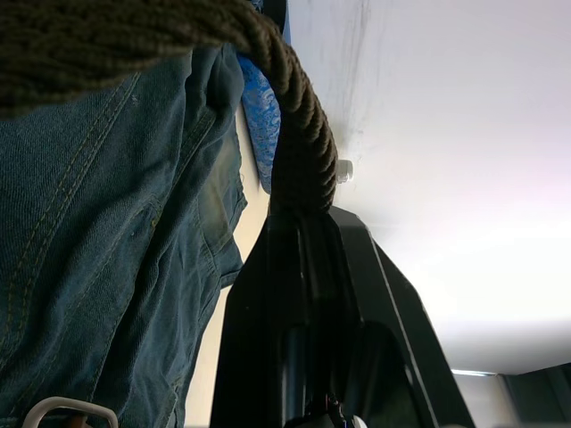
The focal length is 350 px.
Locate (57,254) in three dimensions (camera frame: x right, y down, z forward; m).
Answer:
(-0.094, 0.017, 0.144)

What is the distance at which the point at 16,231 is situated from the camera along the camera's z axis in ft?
0.416

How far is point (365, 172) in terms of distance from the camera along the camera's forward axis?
0.902 m

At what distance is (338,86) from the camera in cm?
70.4

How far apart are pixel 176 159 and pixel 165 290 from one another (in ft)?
0.299

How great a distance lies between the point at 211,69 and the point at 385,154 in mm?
624

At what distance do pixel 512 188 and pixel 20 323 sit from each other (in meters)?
1.020

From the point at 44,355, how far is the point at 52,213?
0.058 meters

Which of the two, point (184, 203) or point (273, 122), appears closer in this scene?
point (184, 203)

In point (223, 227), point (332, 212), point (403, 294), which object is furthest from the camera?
point (223, 227)

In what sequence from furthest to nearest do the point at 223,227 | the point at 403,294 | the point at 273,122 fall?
the point at 273,122, the point at 223,227, the point at 403,294

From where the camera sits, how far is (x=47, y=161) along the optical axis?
0.138 meters

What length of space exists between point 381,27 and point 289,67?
63.3 cm

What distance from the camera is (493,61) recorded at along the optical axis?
628 mm

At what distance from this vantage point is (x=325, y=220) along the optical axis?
8.2 centimetres

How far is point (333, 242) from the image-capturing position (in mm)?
72

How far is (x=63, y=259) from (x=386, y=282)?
138mm

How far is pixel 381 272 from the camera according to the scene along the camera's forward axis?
0.215ft

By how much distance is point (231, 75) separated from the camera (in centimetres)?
33.0

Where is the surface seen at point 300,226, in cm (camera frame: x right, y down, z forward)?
(0.4, 0.3, 7.9)

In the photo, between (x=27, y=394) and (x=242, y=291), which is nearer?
(x=242, y=291)

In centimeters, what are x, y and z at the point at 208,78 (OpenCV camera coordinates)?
(-6.2, -11.0, 28.5)

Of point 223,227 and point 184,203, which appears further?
point 223,227
